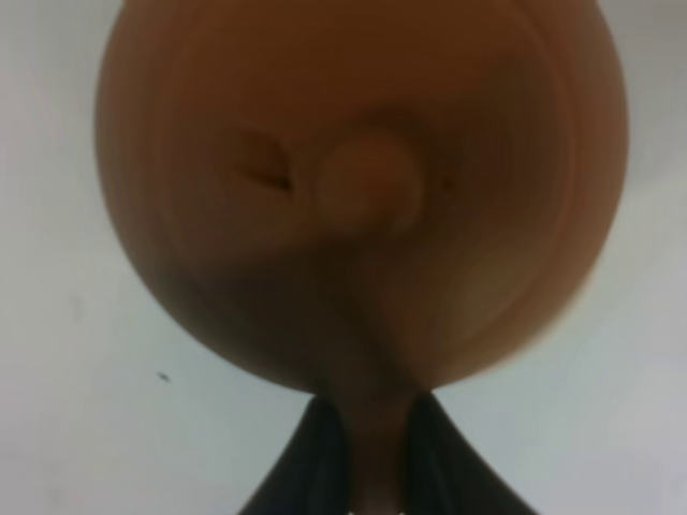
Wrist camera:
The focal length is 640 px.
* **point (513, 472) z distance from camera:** 237 millimeters
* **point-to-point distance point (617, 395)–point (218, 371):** 138 millimeters
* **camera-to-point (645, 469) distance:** 237 millimeters
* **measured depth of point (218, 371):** 215 millimeters
